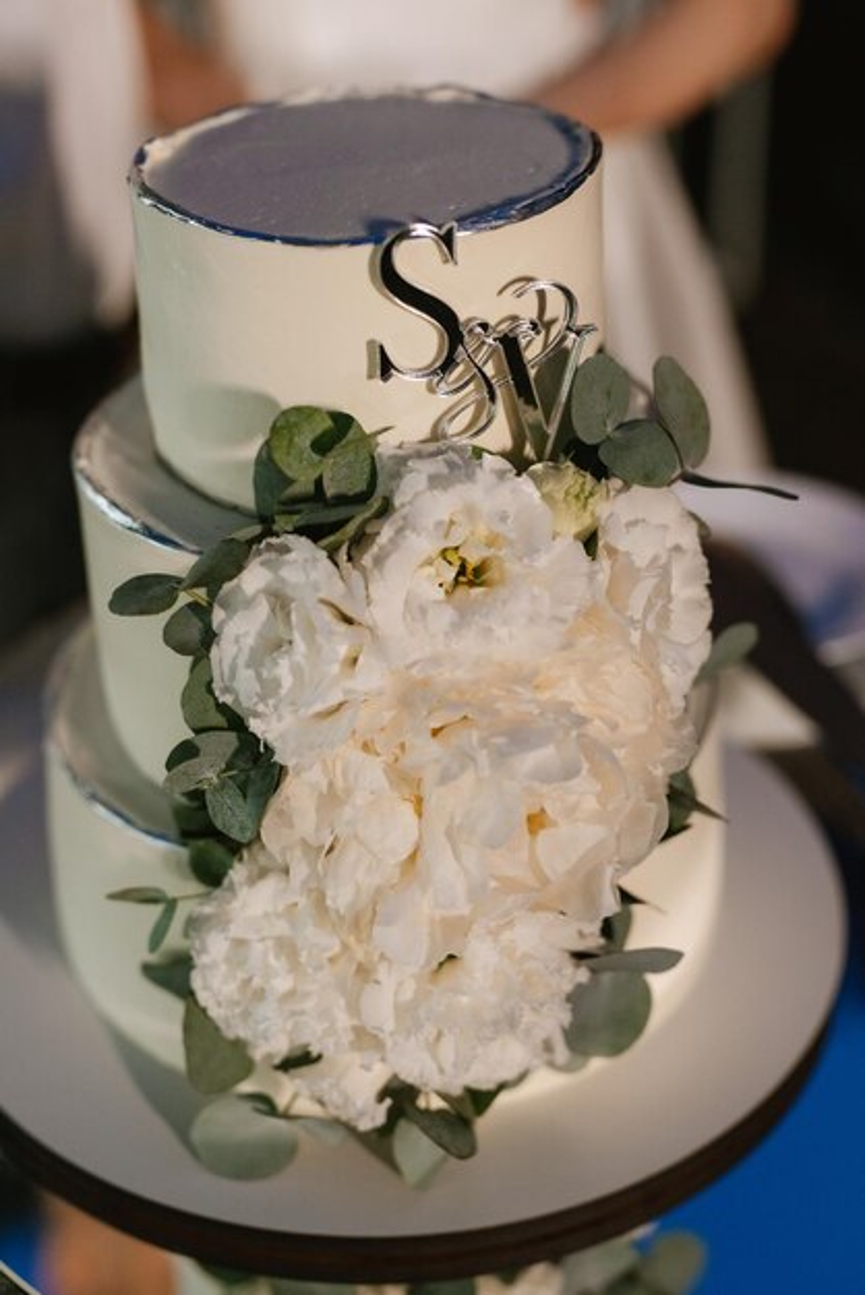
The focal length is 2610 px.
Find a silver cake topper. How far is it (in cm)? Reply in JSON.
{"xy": [483, 350], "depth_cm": 89.2}
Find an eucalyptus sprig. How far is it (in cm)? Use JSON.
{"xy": [644, 431], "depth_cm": 90.3}
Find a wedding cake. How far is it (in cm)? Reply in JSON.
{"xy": [379, 627], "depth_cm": 82.7}
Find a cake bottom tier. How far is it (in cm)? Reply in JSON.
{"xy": [152, 857], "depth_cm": 97.4}
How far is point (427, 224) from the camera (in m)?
0.869
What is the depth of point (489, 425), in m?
0.910
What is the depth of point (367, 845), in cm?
84.2
